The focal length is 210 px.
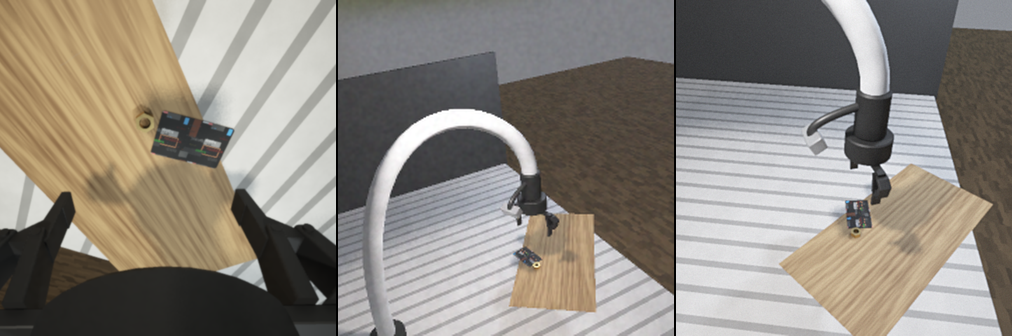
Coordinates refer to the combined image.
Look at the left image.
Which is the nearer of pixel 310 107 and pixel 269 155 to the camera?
pixel 310 107

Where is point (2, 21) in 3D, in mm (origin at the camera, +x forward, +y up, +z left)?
(181, 134, 151)

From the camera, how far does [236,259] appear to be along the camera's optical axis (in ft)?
1.22

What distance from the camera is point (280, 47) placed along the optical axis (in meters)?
0.22

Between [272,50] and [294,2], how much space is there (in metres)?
0.04

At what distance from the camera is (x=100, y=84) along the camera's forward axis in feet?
0.71

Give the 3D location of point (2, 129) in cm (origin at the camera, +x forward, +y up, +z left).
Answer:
(22.9, 4.4, 19.2)

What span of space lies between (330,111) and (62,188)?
12.97 inches

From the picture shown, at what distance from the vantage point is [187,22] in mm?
199

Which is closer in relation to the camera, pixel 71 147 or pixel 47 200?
pixel 71 147

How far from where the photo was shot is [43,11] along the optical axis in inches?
7.12

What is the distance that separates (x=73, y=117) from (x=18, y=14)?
100mm

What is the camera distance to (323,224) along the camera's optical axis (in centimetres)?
34.4

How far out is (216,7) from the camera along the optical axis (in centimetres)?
19.5

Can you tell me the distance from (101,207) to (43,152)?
0.11 metres

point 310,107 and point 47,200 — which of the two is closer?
point 310,107

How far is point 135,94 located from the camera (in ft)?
0.74
